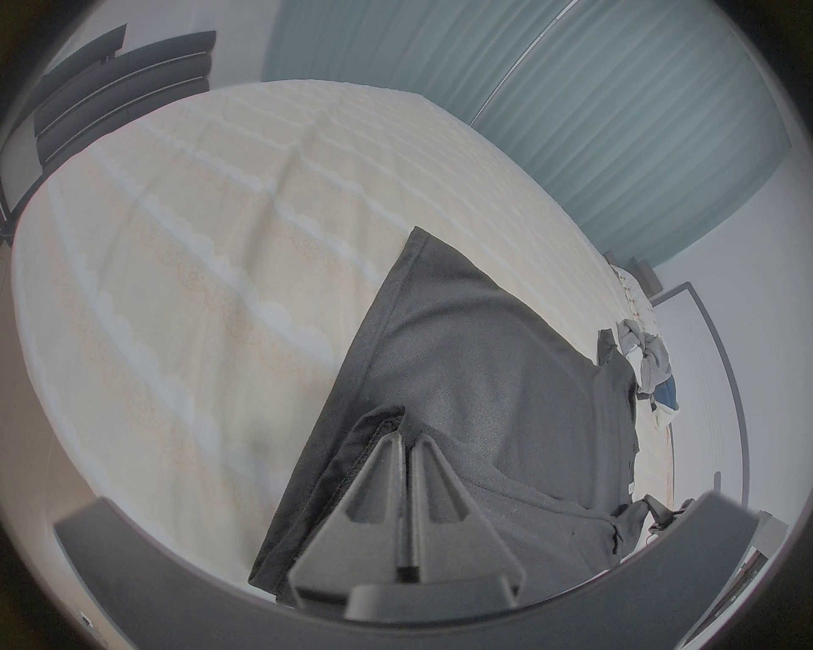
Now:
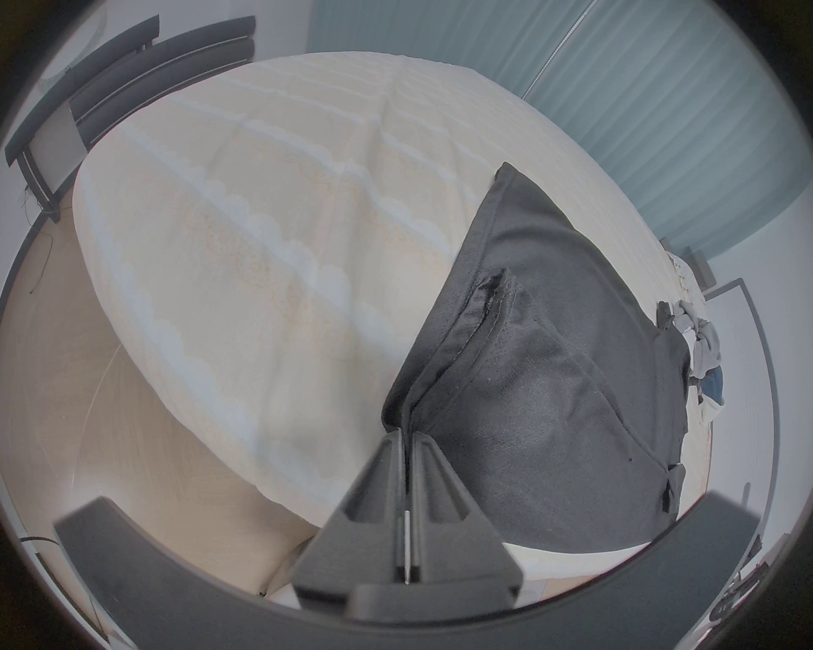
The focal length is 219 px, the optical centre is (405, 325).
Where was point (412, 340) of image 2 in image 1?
[289, 475]
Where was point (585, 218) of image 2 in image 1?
[517, 263]
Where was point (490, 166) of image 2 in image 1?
[406, 225]
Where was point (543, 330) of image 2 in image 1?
[439, 440]
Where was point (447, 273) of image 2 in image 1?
[328, 393]
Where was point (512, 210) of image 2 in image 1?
[417, 289]
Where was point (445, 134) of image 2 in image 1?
[357, 190]
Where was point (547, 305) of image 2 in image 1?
[449, 404]
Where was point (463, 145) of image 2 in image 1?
[377, 201]
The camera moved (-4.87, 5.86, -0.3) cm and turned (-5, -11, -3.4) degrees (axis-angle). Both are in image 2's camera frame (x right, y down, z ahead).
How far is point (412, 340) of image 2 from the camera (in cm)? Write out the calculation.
Same point in image 1: (289, 475)
Lens distortion: too large to triangulate
Estimated depth ~ 11.2 cm
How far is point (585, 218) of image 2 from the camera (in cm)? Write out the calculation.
Same point in image 1: (517, 263)
Lens distortion: too large to triangulate
Estimated depth ~ 25.9 cm
